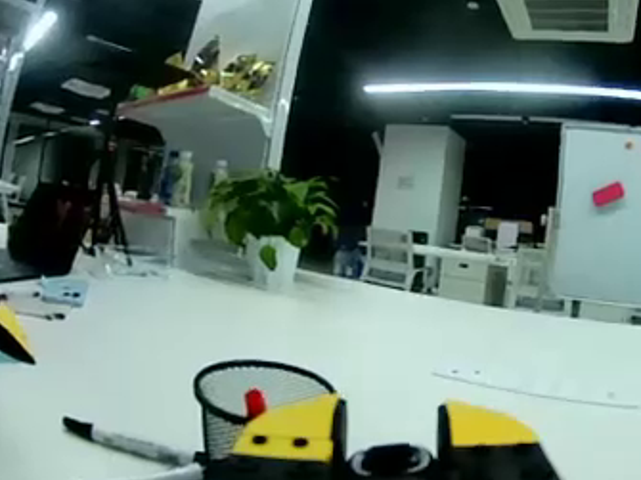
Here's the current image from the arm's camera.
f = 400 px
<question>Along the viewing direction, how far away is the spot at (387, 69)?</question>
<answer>3.990 metres</answer>
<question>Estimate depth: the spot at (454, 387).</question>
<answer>0.482 metres</answer>
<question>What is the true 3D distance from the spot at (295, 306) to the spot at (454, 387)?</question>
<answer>0.465 metres</answer>
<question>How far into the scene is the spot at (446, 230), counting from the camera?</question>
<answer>5.488 metres</answer>
